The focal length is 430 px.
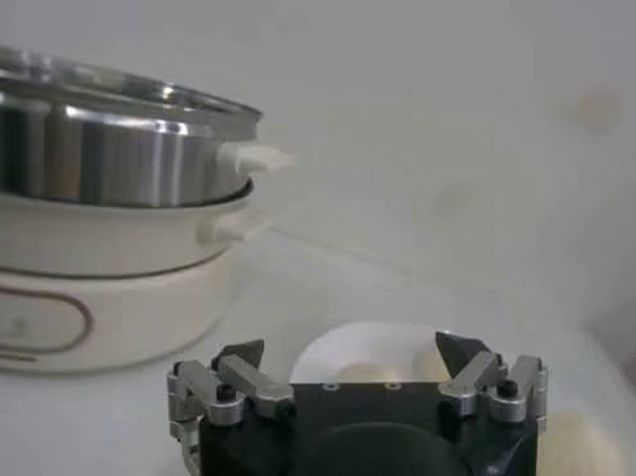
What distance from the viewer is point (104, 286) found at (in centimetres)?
31.4

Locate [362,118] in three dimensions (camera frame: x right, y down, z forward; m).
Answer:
(0.072, -0.194, 0.695)

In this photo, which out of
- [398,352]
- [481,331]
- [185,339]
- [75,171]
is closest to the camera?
[75,171]

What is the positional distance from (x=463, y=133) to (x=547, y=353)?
13.58 inches

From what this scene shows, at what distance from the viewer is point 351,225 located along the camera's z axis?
0.734 metres

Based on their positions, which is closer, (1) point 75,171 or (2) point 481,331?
(1) point 75,171

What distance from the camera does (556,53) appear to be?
1.990ft

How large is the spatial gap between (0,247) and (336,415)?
26.4cm

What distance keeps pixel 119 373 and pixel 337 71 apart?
0.546 m

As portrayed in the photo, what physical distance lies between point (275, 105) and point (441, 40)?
283 mm

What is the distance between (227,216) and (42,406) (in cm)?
19.2

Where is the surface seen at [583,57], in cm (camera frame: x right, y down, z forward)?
(38.2, -26.0, 60.0)

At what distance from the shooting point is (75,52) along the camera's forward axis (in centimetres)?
78.9

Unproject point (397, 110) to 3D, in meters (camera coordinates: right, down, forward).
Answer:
(0.126, -0.202, 0.677)

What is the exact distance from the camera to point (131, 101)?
28.4cm

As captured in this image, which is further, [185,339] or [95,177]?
[185,339]

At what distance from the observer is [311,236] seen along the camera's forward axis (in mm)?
753

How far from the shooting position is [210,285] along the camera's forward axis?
39.4 cm

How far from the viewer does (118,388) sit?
0.339 m

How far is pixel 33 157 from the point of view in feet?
0.870

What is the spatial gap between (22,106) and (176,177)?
9.9cm

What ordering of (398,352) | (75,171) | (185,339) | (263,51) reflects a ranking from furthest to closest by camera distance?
(263,51), (398,352), (185,339), (75,171)

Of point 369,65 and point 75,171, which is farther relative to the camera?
point 369,65
